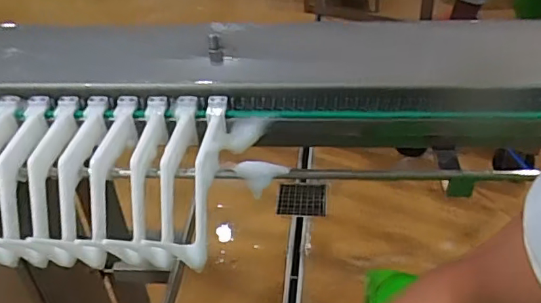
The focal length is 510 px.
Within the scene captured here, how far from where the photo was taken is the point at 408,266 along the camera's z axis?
1.933m

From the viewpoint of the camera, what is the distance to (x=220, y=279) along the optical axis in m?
1.825

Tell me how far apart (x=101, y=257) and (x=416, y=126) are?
406mm

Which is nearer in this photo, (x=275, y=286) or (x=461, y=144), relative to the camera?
(x=461, y=144)

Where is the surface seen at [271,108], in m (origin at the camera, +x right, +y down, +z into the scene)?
(0.001, -0.054, 0.643)

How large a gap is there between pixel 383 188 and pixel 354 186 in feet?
0.441

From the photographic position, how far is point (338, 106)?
0.626 metres

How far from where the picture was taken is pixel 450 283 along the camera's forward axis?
0.361 metres

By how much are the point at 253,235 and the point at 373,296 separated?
1144 mm

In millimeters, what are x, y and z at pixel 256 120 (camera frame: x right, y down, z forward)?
(-18, -39, 631)

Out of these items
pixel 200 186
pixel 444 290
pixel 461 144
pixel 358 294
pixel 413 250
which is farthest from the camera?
pixel 413 250

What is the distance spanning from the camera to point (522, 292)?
348 mm

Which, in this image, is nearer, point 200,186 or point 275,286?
point 200,186

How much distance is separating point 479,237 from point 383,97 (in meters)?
1.662

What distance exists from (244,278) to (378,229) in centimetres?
57.0

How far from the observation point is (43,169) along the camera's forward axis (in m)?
0.578

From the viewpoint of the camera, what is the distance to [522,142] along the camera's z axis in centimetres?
63.3

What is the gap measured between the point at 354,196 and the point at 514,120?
5.370 ft

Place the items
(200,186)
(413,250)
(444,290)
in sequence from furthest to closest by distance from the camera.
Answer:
(413,250) > (200,186) > (444,290)

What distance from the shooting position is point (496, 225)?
2.063 meters

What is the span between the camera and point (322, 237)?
78.57 inches

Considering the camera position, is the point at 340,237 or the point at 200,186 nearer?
the point at 200,186

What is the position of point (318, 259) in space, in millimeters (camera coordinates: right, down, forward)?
(179, 403, 1916)
